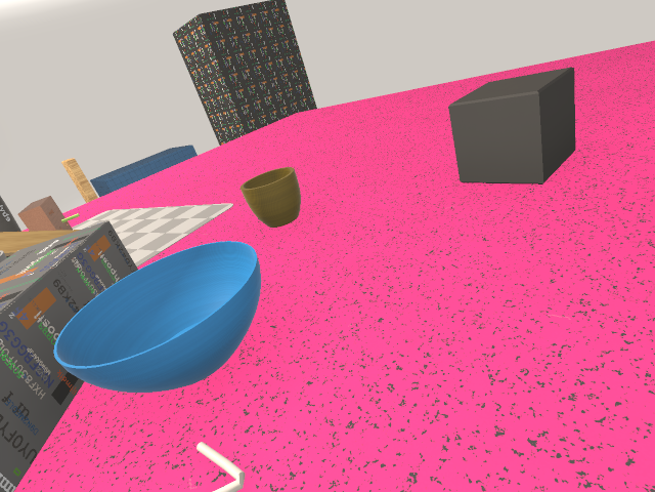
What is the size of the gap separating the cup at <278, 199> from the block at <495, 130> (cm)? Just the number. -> 12.2
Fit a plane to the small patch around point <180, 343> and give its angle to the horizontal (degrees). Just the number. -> 84
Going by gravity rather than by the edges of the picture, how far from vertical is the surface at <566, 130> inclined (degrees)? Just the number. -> 0
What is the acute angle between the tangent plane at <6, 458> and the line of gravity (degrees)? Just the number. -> 0
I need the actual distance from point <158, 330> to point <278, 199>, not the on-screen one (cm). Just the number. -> 13.4
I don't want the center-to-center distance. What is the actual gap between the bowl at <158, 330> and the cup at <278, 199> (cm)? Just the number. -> 9.0
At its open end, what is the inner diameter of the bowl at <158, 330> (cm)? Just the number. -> 9.0
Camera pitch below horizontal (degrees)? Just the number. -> 25
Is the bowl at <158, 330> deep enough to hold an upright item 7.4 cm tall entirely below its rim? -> no
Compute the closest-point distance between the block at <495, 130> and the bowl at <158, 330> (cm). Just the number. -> 16.6
